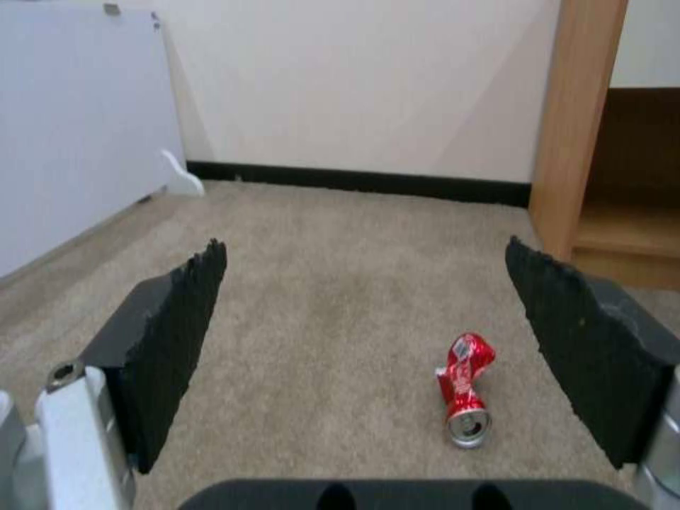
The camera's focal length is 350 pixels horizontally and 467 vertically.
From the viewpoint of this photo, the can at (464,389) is 409 millimetres away.
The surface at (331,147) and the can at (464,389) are 778 millimetres apart.
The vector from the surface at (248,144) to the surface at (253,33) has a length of 256 millimetres.
